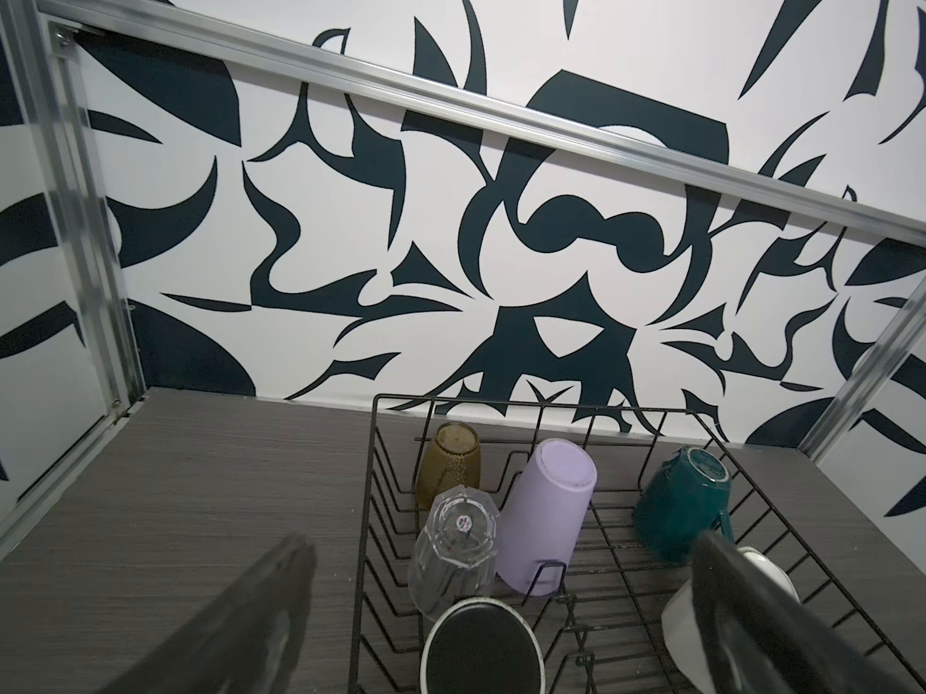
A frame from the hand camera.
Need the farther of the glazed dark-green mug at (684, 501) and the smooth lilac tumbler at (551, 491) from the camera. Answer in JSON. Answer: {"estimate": "glazed dark-green mug"}
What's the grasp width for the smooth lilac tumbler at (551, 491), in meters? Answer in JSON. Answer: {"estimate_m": 0.07}
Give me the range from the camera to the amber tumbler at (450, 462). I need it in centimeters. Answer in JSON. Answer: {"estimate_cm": 41}
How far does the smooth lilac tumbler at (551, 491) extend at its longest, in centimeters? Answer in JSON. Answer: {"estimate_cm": 15}
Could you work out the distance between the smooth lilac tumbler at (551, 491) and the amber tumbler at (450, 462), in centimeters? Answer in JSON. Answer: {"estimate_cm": 12}
